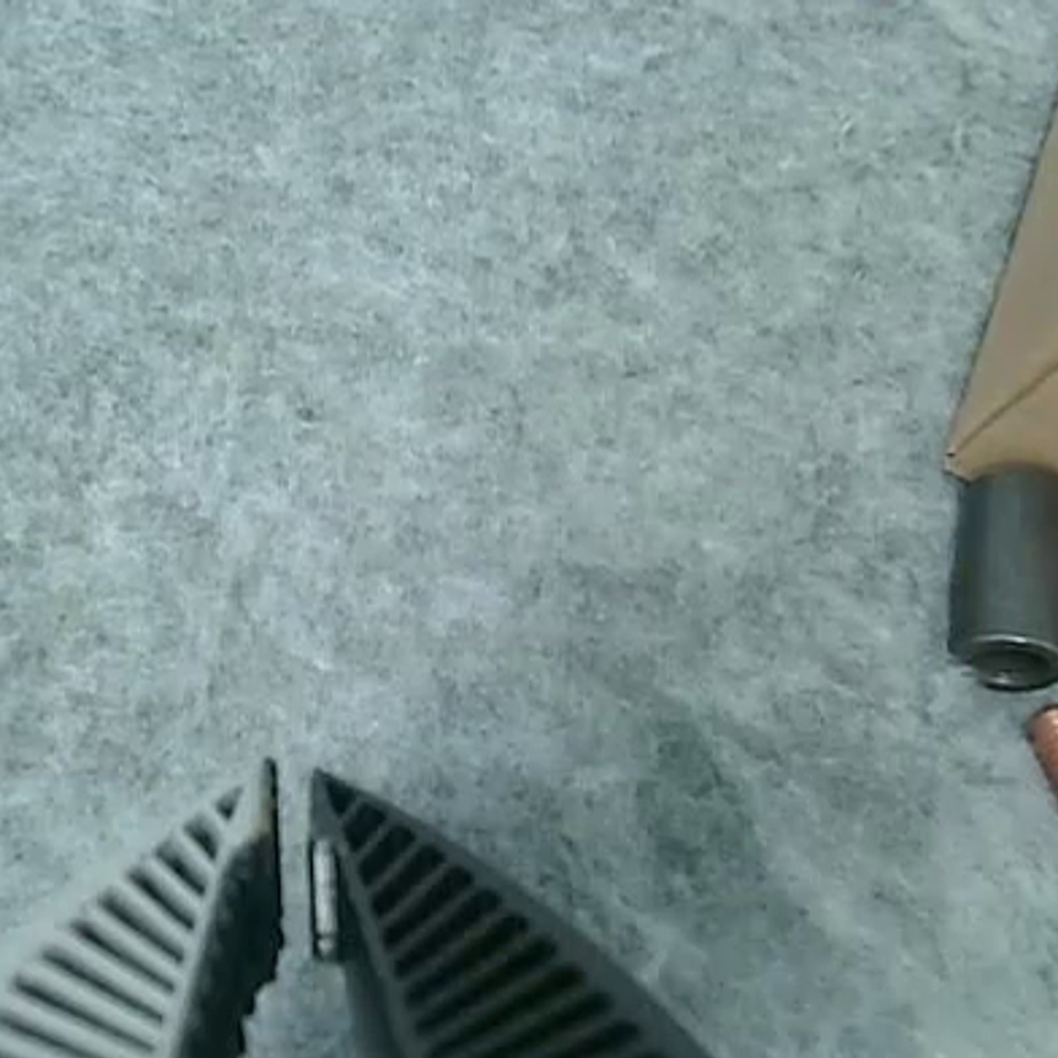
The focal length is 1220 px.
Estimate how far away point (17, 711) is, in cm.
17.9
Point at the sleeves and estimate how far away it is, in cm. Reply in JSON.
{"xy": [1018, 578], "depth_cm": 19.3}
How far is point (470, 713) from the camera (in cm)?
18.7
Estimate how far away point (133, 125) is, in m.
0.23
